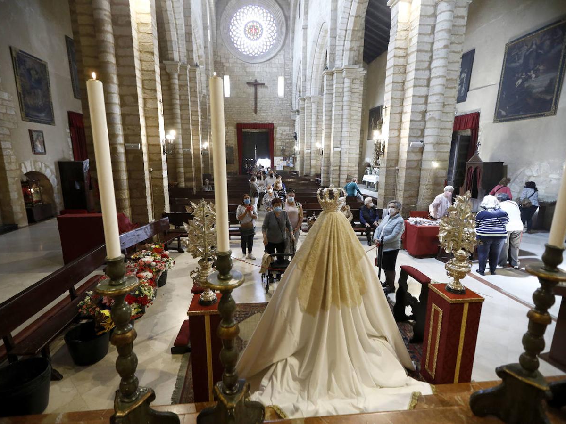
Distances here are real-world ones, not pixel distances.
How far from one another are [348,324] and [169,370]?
6.96 ft

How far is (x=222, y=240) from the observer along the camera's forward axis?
1054mm

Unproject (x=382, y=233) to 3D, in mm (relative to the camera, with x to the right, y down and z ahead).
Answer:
(1542, 342, 4558)

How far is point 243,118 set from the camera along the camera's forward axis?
950 inches

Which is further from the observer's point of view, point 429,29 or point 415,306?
point 429,29

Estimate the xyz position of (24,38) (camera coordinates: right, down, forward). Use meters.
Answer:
(-9.03, -6.04, 9.82)

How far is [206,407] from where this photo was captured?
1193 millimetres

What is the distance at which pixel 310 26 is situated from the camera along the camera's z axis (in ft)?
57.7

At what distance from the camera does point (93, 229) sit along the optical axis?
569 cm

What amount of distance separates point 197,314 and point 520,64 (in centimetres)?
1331

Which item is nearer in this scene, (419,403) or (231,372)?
(231,372)

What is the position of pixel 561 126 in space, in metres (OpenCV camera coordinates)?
(8.24, -2.55, 8.80)

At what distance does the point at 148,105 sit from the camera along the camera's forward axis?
7.35m

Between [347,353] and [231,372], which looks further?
[347,353]

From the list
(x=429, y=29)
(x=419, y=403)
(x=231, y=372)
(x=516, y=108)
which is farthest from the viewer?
(x=516, y=108)

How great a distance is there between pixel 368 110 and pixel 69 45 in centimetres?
1918

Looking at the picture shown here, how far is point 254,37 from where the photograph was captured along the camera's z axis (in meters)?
23.3

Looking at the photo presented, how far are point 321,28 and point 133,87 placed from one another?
1204 cm

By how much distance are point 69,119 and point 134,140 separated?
8.38m

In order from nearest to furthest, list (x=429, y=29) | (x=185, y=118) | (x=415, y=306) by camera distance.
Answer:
(x=415, y=306)
(x=429, y=29)
(x=185, y=118)

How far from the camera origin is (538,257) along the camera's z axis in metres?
6.50

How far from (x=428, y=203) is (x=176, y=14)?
36.9ft

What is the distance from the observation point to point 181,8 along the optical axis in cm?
1101
